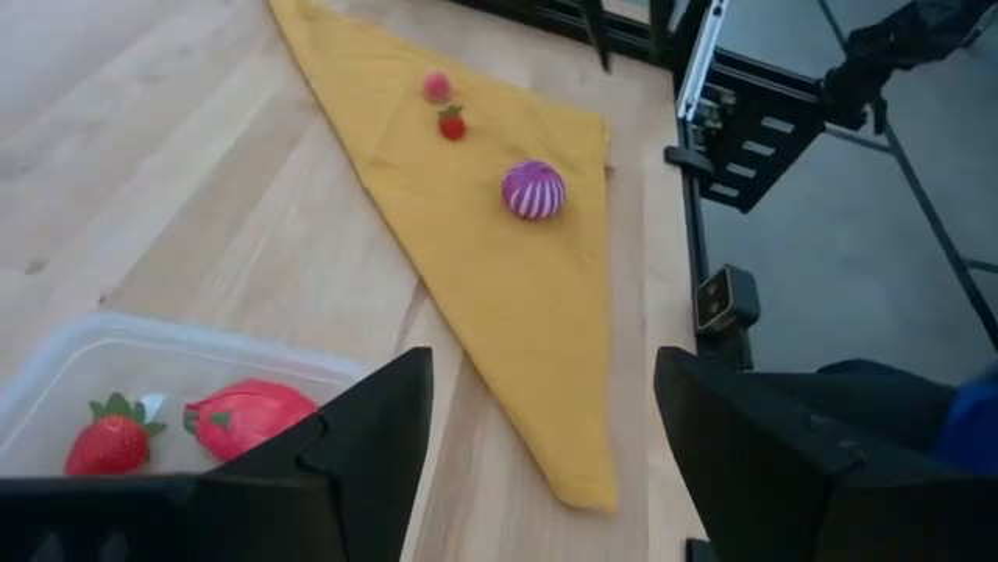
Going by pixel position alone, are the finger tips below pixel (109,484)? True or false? False.
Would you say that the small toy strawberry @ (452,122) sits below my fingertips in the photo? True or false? False.
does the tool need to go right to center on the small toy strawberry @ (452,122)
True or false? false
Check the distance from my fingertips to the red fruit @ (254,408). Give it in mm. Around 208 mm to the red fruit @ (254,408).
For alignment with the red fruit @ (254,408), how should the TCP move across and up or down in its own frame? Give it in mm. The sideways and vertical offset from the gripper's axis to the red fruit @ (254,408) is 138 mm to the left and 93 mm down.
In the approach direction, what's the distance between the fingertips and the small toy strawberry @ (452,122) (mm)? About 410 mm.
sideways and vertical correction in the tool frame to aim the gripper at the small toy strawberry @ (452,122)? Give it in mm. Move the gripper 59 mm to the left and 37 mm up.
